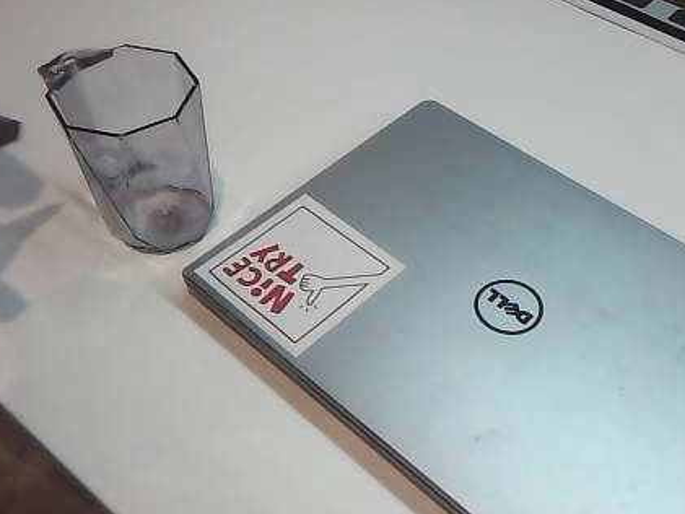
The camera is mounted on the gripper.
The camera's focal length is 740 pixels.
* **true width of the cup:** 74 millimetres
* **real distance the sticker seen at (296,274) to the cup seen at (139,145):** 111 millimetres
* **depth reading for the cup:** 398 millimetres
